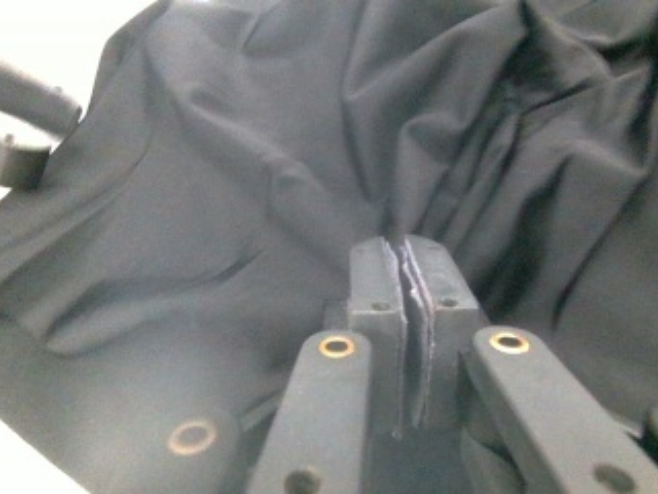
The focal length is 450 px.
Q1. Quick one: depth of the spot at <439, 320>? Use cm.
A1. 7.5 centimeters

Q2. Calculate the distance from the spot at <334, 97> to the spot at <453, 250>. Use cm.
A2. 7.9 centimeters

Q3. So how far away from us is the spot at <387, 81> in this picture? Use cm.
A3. 16.0 centimeters

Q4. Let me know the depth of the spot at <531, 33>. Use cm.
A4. 15.5 centimeters

